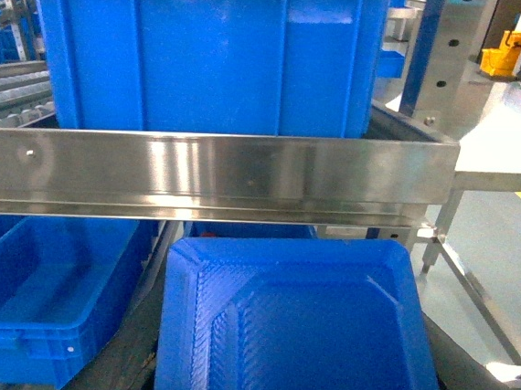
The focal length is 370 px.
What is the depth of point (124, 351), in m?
0.066
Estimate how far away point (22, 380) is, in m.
0.713
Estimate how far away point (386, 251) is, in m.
0.069
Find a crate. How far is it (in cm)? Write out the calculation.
Location: (238, 47)
Endpoints: (47, 49), (379, 49)
Size in pixels = 379 - 47 = 332 px
Real size ≈ 31.0 cm
Distance from the camera = focal length * real size / size in pixels = 370 * 31.0 / 332 = 34.5 cm
